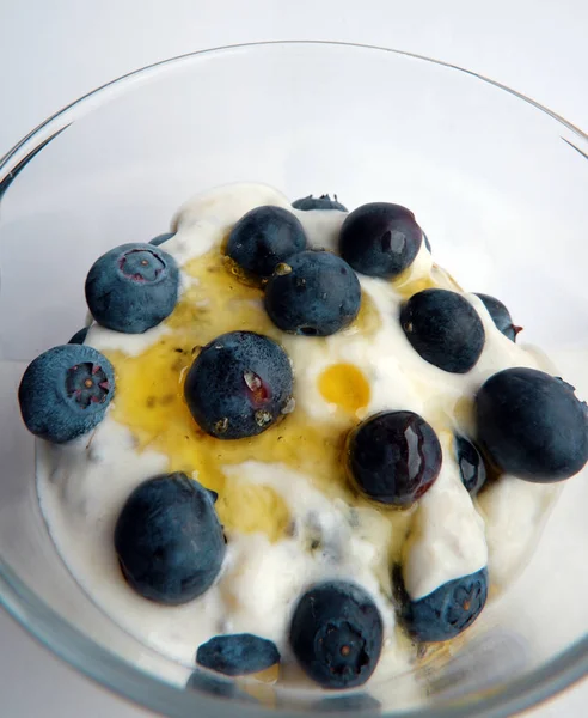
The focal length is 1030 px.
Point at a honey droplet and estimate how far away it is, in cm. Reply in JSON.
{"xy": [344, 387], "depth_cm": 14.2}
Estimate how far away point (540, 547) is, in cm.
15.1
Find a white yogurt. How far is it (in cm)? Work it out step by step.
Position in the image: (347, 543)
Edges: (49, 525), (540, 364)
Span in the image = √((540 - 49)² + (525 - 364)²) = 517 px
Physical span ≈ 6.9 cm
Depth = focal length · physical span / span in the image = 1030 · 6.9 / 517 = 13.7 cm
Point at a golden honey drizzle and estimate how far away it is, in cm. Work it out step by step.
Position in the image: (277, 442)
Edges: (165, 324), (394, 559)
Span in the image = √((394 - 165)² + (559 - 324)²) = 328 px
Physical span ≈ 4.4 cm
Depth = focal length · physical span / span in the image = 1030 · 4.4 / 328 = 13.8 cm
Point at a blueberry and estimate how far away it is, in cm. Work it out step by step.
Position in the image: (170, 540)
Edges: (166, 474), (172, 604)
Span in the image = √((172 - 166)² + (604 - 474)²) = 130 px
Physical span ≈ 1.6 cm
Depth = focal length · physical span / span in the image = 1030 · 1.6 / 130 = 12.7 cm
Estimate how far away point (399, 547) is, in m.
0.14
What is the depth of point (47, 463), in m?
0.15
